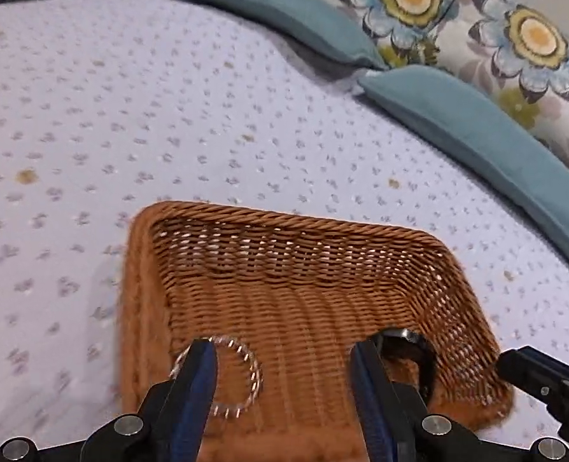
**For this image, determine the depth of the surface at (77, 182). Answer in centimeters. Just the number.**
33.4

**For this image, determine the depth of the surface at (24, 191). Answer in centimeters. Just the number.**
29.9

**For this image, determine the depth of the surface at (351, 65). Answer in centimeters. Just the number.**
78.3

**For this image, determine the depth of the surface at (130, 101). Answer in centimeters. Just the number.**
46.2

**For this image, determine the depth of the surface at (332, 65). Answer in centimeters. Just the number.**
76.9

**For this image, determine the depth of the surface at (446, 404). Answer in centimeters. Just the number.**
29.0

